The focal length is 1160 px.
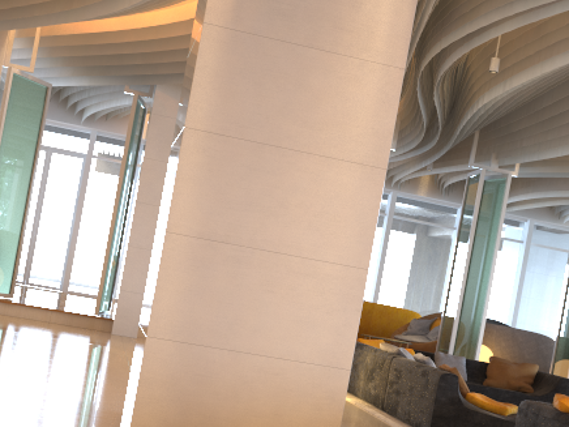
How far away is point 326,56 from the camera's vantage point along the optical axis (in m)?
7.08

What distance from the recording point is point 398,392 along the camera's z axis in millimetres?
10862

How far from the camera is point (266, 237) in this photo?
698 cm

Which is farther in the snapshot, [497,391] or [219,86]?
[497,391]

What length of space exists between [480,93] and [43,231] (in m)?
12.9

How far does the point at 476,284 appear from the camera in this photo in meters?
17.9

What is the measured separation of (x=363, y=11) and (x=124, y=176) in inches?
402

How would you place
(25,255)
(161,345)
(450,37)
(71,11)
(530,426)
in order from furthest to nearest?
(25,255) → (71,11) → (450,37) → (530,426) → (161,345)

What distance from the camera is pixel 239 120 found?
698 centimetres

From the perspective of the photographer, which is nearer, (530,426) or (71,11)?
(530,426)

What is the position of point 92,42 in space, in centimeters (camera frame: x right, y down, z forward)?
(-257, -229, 1607)

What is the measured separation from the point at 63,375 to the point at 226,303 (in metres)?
3.38

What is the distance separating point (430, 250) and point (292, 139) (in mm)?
18244

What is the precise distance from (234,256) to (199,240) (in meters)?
0.23

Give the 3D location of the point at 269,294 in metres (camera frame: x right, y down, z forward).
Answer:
(-0.09, 0.49, 6.97)

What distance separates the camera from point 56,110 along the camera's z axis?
23342 millimetres

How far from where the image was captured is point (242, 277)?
6946 millimetres

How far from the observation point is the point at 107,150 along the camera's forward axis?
78.7ft

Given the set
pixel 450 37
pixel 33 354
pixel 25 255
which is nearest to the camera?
pixel 450 37

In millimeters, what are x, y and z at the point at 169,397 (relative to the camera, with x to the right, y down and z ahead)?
(-681, 1089, 6854)

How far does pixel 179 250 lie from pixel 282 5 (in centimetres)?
158

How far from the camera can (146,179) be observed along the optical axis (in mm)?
16430

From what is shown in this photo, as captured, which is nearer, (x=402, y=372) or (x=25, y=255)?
(x=402, y=372)
